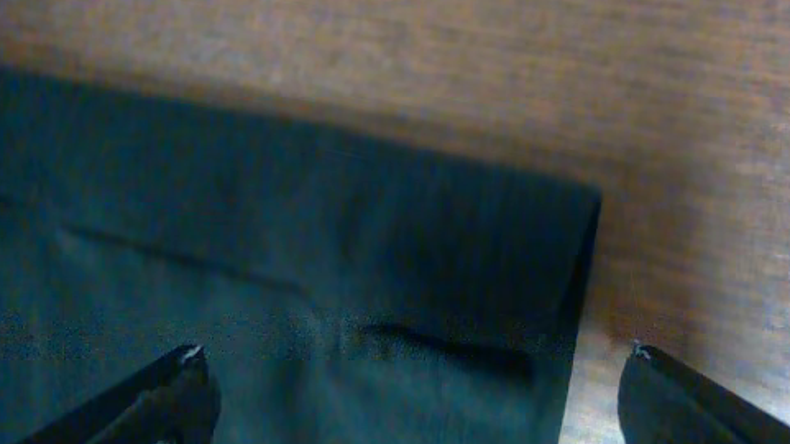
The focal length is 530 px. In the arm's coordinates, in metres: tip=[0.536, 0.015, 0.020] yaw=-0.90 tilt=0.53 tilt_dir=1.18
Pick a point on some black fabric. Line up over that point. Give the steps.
Black fabric: at (127, 224)
Where the gripper would land: (439, 347)
Offset right in the image ≈ -0.087 m
Offset up in the image ≈ 0.024 m
Image right, in the arm's axes = (cos(yaw), sin(yaw)) = (cos(-0.90), sin(-0.90)) = (0.622, -0.783)
Image up, in the arm's axes = (-sin(yaw), cos(yaw)) = (0.783, 0.622)
Move = offset right · image right + offset up · image up = -0.087 · (0.622, -0.783) + 0.024 · (0.783, 0.622) = (-0.035, 0.083) m
New position = tip + move = (0.536, 0.015) + (-0.035, 0.083) = (0.501, 0.098) m
Distance to move = √((-0.035)² + 0.083²) = 0.090 m
Lined up before moving (within 0.02 m)? 0.090 ≥ 0.02, so no
